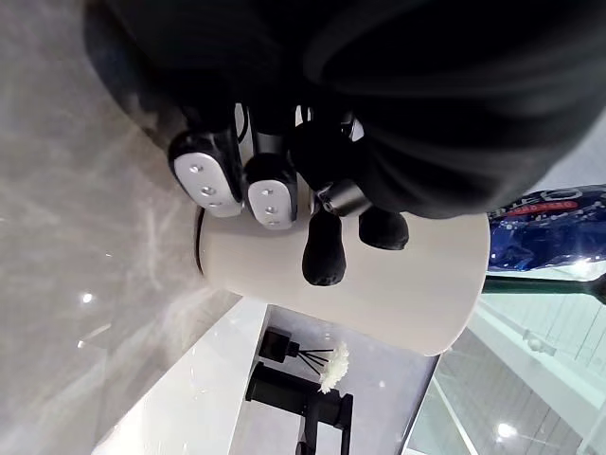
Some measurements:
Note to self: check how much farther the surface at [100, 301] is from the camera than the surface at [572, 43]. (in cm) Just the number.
5.6

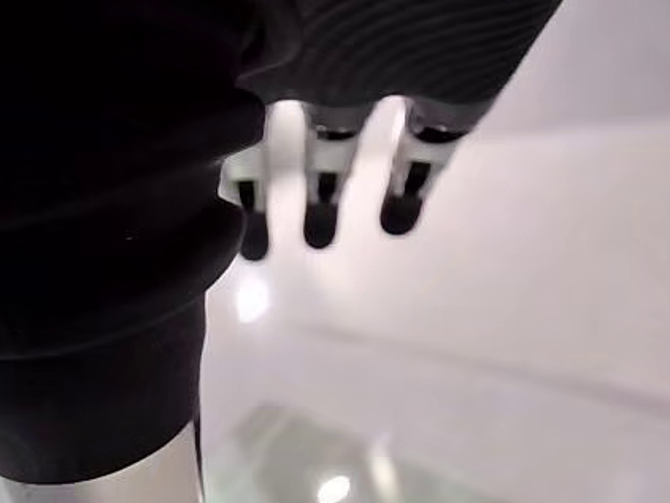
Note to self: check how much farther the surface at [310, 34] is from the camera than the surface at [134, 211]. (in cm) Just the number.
2.1

